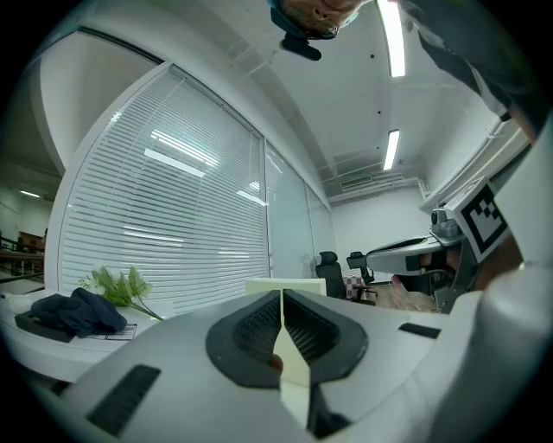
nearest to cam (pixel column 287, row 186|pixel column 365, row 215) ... pixel column 287, row 186
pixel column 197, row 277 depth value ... 0.50 metres
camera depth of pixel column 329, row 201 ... 3.49 metres
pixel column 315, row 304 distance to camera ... 0.08 metres
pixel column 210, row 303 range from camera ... 0.51 metres
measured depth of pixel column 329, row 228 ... 2.96 metres
